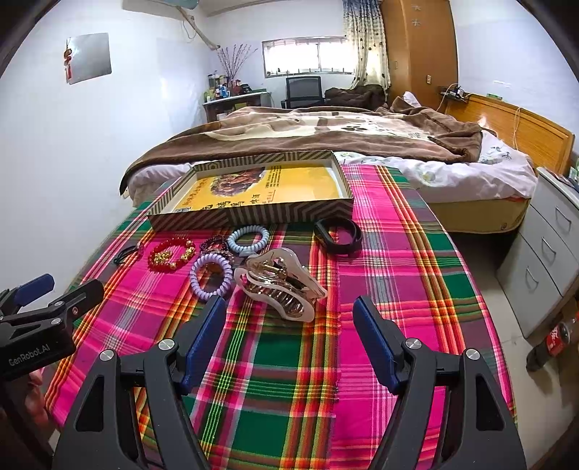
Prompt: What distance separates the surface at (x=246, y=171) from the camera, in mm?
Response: That's 487 millimeters.

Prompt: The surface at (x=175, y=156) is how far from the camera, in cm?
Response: I'd say 75.2 centimeters.

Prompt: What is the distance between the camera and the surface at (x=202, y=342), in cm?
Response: Roughly 7.8 centimeters.

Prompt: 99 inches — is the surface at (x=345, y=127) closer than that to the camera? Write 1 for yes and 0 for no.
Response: 1

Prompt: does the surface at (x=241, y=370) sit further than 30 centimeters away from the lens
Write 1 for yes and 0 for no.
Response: 0

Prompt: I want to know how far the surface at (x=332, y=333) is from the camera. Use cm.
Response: Somewhere near 18.0 centimeters.

